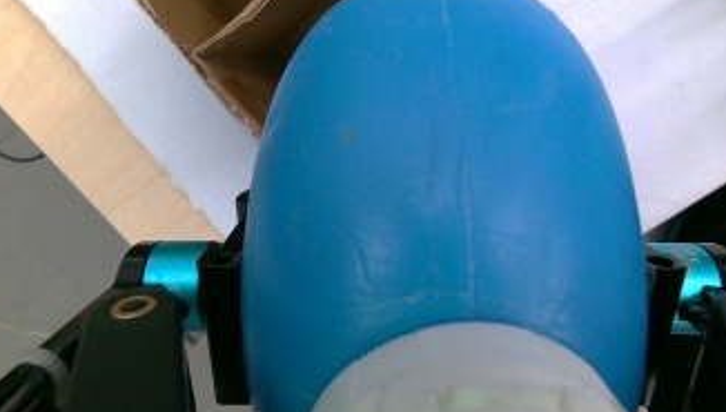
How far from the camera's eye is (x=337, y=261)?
6.7cm

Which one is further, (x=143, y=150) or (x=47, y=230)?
(x=47, y=230)

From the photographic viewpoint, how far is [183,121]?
38.8cm

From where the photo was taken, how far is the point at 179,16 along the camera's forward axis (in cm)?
23.2

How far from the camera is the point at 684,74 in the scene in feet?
1.163

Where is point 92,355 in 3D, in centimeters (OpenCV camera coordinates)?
(-3.5, 2.0, 6.4)

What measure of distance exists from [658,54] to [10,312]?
1.382 meters

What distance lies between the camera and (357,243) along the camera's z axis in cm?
6.7

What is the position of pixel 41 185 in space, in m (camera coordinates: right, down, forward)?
(-0.704, -0.044, 1.072)

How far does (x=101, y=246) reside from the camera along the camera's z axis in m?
1.099

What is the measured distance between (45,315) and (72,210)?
0.926 feet

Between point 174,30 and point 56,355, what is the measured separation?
0.175 m

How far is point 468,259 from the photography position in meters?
0.064

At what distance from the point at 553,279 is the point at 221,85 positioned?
7.14 inches

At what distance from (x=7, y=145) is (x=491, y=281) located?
4.164 ft

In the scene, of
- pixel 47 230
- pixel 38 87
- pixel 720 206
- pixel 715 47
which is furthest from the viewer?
pixel 47 230

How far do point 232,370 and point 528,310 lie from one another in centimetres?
5.4

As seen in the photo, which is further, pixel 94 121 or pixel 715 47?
pixel 94 121

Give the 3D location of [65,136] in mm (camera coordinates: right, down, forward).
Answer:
(-245, -57, 403)

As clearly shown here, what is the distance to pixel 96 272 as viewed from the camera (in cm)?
111.8

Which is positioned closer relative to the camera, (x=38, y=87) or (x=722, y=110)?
(x=722, y=110)

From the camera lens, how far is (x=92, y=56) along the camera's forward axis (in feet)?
1.244

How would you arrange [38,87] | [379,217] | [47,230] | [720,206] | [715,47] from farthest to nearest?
[47,230] → [720,206] → [38,87] → [715,47] → [379,217]
